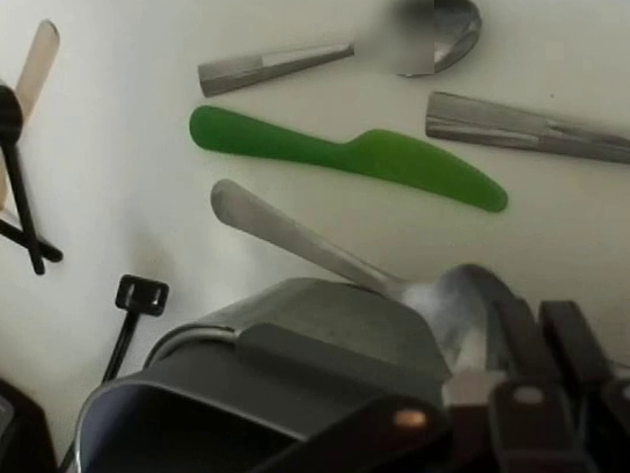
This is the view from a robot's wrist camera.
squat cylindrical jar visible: No.
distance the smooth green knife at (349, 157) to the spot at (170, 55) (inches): 4.6
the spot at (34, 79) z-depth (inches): 20.1
